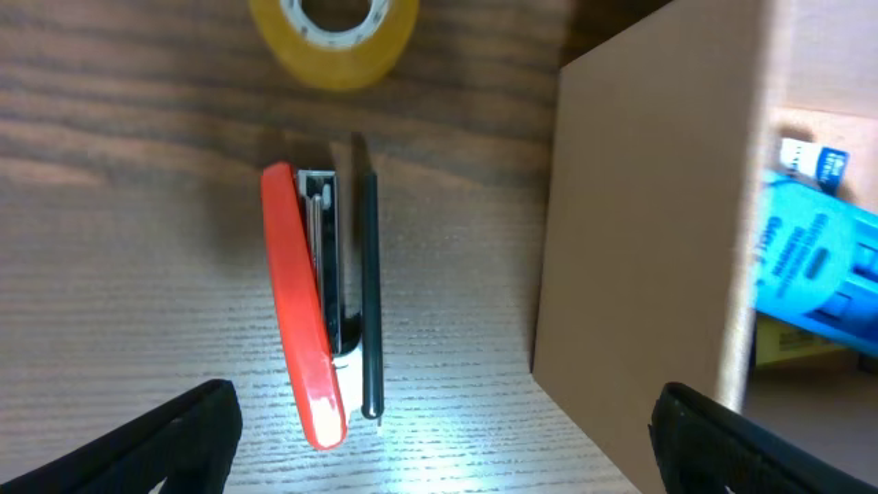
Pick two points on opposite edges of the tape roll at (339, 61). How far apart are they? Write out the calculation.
Actual size ~ 4.9 cm
Edges: (268, 45), (405, 45)
Size in the image = 405 - 268 = 137 px
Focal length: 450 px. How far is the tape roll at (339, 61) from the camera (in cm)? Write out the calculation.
Distance = focal length * actual size / size in the image = 450 * 4.9 / 137 = 16.1 cm
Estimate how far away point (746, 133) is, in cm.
9.7
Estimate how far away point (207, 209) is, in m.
0.164
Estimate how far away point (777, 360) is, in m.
0.208
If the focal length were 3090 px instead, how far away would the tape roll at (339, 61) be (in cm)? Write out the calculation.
Distance = focal length * actual size / size in the image = 3090 * 4.9 / 137 = 110.5 cm
